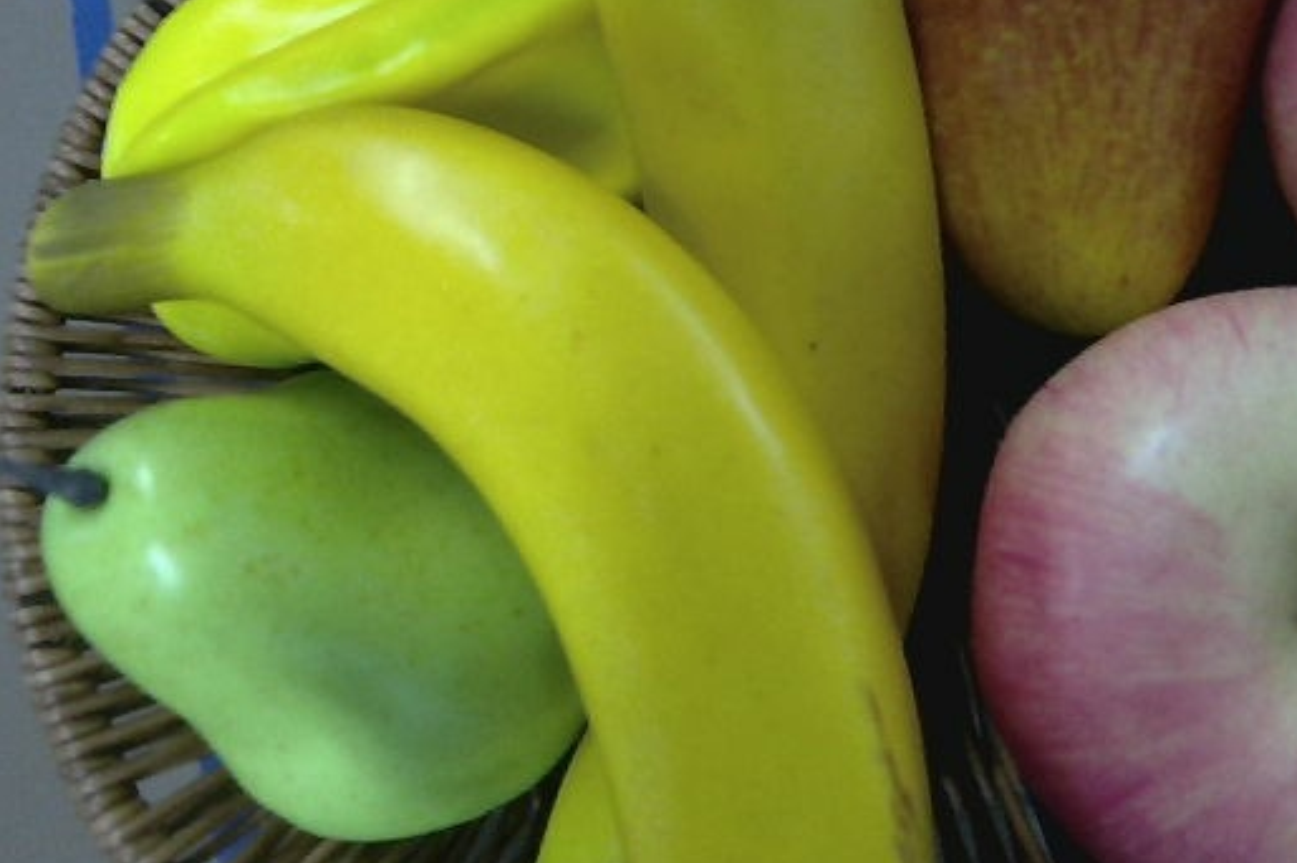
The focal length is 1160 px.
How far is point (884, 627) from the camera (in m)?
0.12
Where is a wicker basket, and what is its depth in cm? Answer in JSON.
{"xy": [180, 828], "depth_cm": 19.5}
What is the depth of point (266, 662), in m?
0.15
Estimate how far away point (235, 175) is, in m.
0.14
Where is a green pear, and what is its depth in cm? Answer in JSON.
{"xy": [286, 563], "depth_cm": 15.2}
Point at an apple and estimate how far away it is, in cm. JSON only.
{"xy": [1232, 556], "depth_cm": 13.5}
